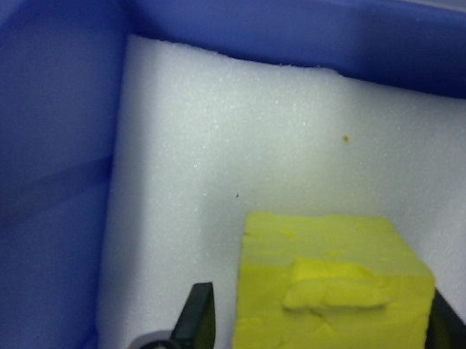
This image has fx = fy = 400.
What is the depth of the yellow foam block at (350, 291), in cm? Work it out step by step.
True size ~ 6.1 cm
Opposite edges: (237, 286), (434, 295)
Size in pixels = sqrt((434 - 237)**2 + (295 - 286)**2) = 197 px
Depth = focal length * true size / size in pixels = 400 * 6.1 / 197 = 12.4 cm
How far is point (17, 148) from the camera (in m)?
0.120
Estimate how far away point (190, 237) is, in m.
0.187
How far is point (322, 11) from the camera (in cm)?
14.1
